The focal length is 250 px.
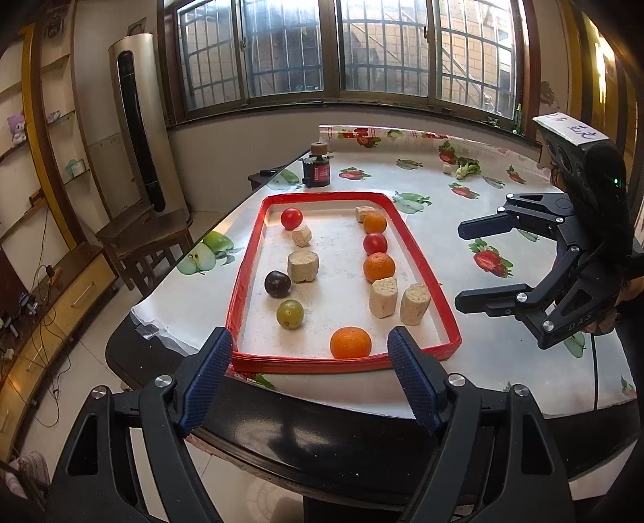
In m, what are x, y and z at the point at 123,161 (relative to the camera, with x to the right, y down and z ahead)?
(-1.511, -0.832, 1.472)

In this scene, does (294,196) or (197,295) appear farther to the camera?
(294,196)

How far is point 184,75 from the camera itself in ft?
4.756

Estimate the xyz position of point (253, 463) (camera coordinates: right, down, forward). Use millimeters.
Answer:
(-42, 150, 139)

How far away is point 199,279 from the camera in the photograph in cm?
29.2

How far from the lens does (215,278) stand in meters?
0.297

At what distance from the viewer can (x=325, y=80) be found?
126.8 cm

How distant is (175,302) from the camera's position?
258 millimetres

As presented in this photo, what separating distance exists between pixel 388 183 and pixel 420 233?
20.2 centimetres

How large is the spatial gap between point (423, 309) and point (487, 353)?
92mm

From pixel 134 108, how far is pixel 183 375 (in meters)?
1.964

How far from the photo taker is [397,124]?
48.81 inches

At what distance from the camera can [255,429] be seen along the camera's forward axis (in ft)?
0.510

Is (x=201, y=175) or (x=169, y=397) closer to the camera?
(x=169, y=397)

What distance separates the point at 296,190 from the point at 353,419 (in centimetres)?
43.8

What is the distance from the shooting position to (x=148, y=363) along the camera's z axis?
199 millimetres

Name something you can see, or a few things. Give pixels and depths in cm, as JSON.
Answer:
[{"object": "dark jar", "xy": [317, 170], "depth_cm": 48.0}, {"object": "wooden chair", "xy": [145, 237], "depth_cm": 97.2}, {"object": "tall standing air conditioner", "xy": [139, 121], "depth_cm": 123.0}]

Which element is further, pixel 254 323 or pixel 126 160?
pixel 126 160
